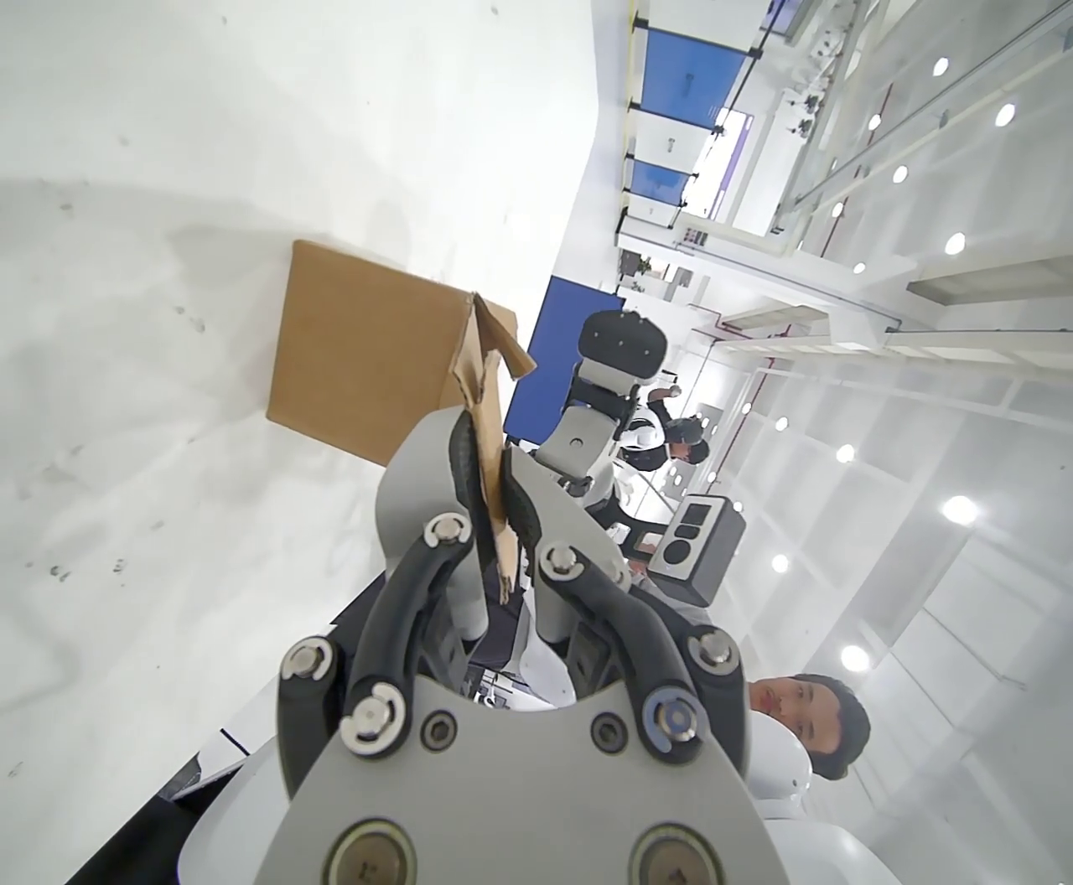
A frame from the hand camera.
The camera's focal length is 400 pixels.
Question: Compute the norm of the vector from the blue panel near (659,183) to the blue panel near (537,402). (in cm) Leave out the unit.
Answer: 524.1

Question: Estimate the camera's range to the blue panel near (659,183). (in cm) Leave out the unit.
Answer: 515.3

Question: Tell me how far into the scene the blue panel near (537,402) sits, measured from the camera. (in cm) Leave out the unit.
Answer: 152.1

